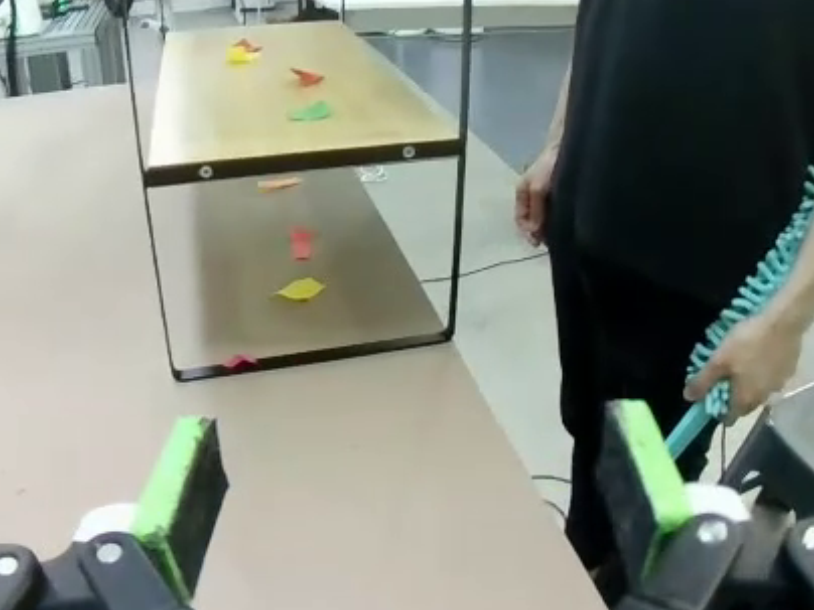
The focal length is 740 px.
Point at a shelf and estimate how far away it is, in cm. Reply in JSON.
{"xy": [301, 137], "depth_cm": 44.8}
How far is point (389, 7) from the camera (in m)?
2.002
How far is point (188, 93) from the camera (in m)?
0.560
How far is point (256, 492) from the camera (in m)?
0.400
